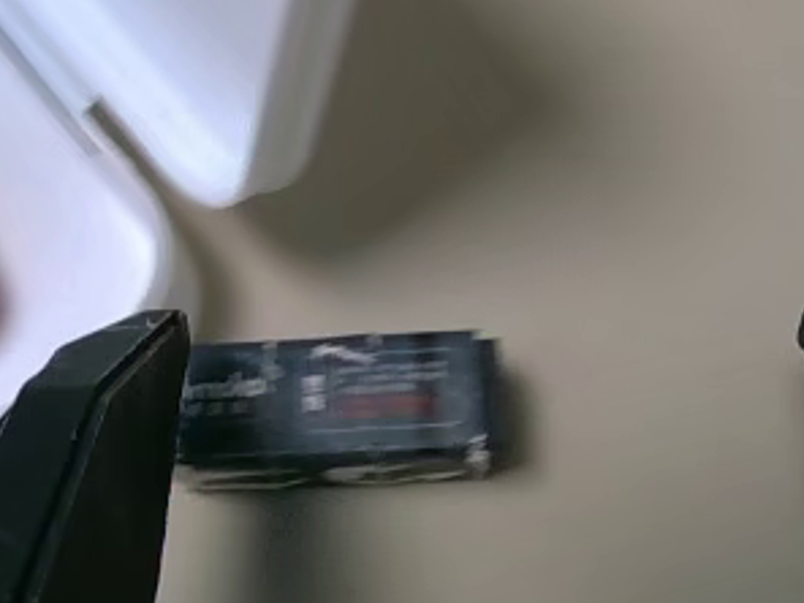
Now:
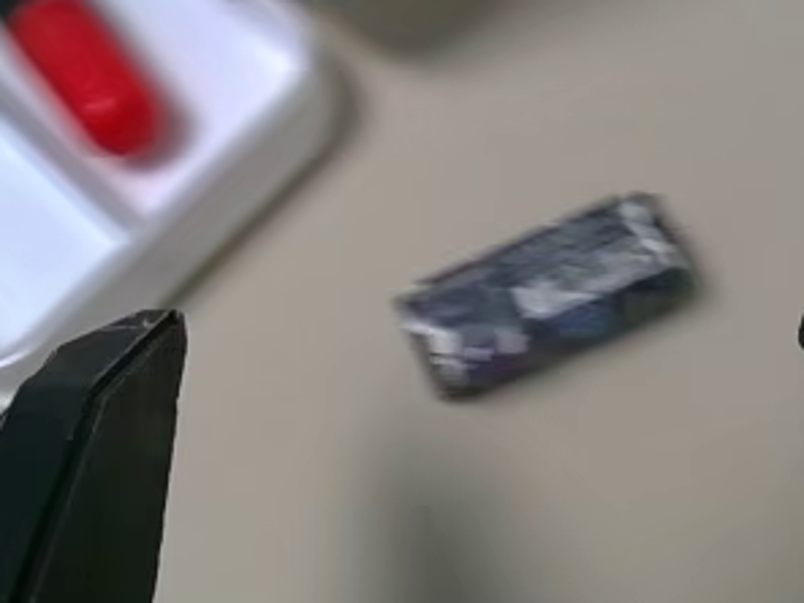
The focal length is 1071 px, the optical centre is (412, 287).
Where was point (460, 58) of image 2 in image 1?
[370, 271]
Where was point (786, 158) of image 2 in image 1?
[768, 485]
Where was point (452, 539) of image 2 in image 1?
out of view
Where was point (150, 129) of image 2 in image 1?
out of view
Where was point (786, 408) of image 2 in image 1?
out of view
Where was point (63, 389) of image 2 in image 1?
on the gripper
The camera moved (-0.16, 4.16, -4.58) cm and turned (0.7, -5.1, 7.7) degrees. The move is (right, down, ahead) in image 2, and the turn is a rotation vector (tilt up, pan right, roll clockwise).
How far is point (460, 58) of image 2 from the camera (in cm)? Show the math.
In image 1: (370, 271)
Lens distortion: small
With the camera's turn undone = (370, 271) rotated by (-0.7, 5.1, -7.7) degrees = (464, 283)
Parallax in y = 283 - 58 = 225 px
Pixels from centre = 283 - 287 = -4 px
Depth = (focal length × move down - pixels from centre × move ahead) / parallax = (1071 × 4.16 - (-4) × (-4.58)) / 225 = (4455.36 - 18.32) / 225 = 4437.04 / 225 = 19.7 cm
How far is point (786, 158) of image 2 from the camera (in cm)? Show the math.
In image 1: (768, 485)
Lens distortion: small
With the camera's turn undone = (768, 485) rotated by (-0.7, 5.1, -7.7) degrees = (904, 448)
Parallax in y = 448 - 158 = 290 px
Pixels from centre = 448 - 287 = 161 px
Depth = (focal length × move down - pixels from centre × move ahead) / parallax = (1071 × 4.16 - 161 × (-4.58)) / 290 = (4455.36 - (-737.38)) / 290 = 5192.74 / 290 = 17.9 cm
